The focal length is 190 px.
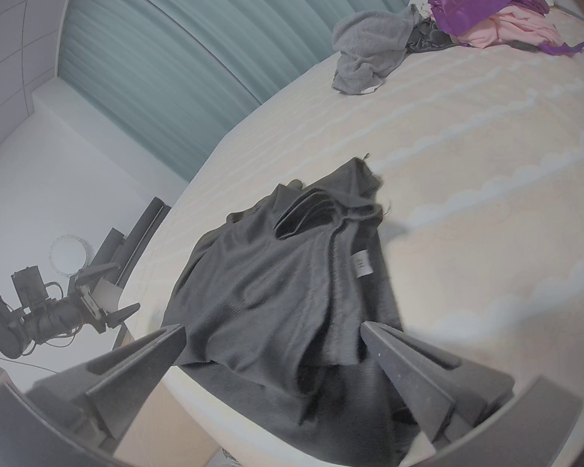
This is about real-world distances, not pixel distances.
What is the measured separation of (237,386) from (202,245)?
0.187 metres

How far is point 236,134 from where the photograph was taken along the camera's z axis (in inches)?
38.24

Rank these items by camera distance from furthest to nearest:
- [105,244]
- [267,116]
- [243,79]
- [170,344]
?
[105,244] → [243,79] → [267,116] → [170,344]

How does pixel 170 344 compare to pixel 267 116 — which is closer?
pixel 170 344

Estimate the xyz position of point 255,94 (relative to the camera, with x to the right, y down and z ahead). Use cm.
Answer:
(-27.7, -116.0, 137.1)

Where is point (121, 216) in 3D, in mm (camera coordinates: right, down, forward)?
(-1996, -201, 1745)

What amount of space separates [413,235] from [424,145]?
0.096 m

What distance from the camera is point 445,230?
10.9 cm

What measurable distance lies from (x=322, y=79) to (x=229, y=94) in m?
1.260

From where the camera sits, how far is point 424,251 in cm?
11.3

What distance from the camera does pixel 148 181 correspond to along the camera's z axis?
2007 millimetres

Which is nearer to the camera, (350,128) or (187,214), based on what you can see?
(350,128)

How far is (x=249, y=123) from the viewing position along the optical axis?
90.9 centimetres

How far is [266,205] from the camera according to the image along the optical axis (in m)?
0.196

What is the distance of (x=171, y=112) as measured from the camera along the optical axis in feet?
5.055

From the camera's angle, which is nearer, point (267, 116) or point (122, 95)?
point (267, 116)

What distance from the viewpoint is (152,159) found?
2061 mm

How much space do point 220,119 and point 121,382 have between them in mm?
2025

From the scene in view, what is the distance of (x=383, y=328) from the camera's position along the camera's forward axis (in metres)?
0.081

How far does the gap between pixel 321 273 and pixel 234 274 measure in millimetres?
99

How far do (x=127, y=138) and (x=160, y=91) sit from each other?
0.984 m

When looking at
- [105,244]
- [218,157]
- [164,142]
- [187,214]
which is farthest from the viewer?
[164,142]

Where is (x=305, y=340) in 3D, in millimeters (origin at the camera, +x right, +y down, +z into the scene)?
(9, 61, 103)
